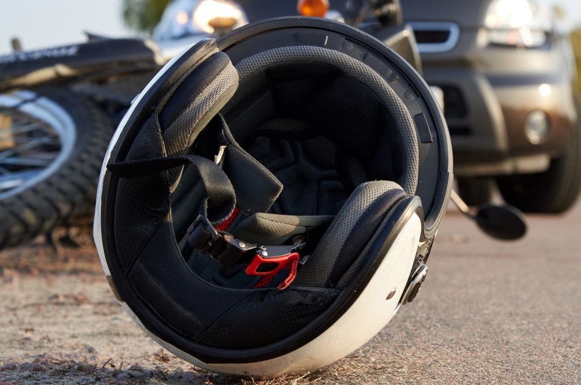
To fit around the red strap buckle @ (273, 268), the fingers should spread 2.3 centimeters.
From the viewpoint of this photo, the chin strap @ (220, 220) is 79.7 centimeters away.
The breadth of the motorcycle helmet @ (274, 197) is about 26.2 centimeters.
